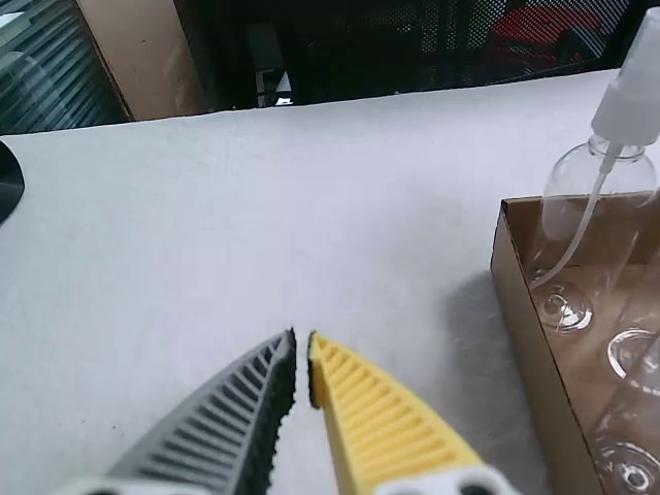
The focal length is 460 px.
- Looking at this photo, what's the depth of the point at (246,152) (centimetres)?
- 40.8 centimetres
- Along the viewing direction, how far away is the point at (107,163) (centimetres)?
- 42.0 centimetres
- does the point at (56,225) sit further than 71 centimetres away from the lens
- no
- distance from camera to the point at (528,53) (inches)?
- 23.4 inches
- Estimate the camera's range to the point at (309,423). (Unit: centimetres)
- 22.5 centimetres
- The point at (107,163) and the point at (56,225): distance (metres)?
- 0.084 metres
